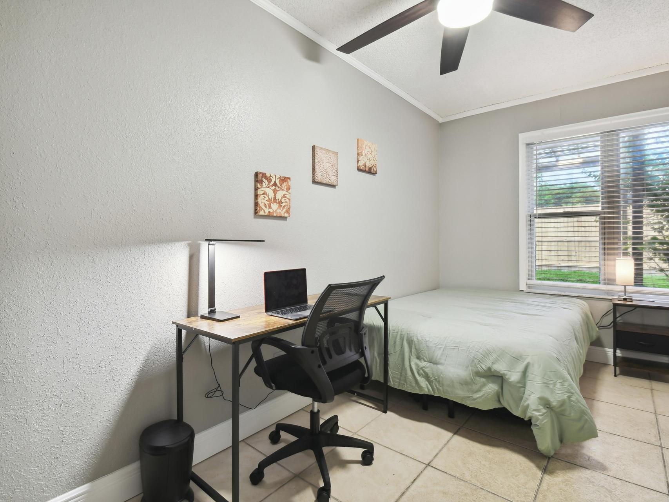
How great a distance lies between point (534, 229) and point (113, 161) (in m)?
3.84

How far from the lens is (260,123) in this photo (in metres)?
2.20

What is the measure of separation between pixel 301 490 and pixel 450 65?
8.90ft

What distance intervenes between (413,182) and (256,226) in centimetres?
217

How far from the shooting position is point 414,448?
1.90 metres

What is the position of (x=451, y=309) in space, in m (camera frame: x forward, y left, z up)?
(2.76, -0.95, -0.48)

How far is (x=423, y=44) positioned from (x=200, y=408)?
2.93 m

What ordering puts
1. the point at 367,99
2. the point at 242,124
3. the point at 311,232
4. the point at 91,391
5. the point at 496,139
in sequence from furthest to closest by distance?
the point at 496,139 → the point at 367,99 → the point at 311,232 → the point at 242,124 → the point at 91,391

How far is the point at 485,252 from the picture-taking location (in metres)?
3.96

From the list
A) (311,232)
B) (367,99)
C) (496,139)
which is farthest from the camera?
(496,139)

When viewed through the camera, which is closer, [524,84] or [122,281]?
[122,281]

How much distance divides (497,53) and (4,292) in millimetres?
3434

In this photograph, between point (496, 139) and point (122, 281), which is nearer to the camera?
point (122, 281)

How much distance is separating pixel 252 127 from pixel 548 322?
7.68 ft

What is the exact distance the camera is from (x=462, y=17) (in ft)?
6.02

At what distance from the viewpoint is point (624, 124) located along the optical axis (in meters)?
3.15

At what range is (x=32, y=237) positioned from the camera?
1365 mm

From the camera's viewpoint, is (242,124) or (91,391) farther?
(242,124)

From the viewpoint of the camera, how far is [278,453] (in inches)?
66.7

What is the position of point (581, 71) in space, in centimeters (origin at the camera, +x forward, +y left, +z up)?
(304, -224, 163)

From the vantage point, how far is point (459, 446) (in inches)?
74.9

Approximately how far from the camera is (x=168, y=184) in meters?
1.76

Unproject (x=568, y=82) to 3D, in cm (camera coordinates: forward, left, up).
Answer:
(327, -228, 164)
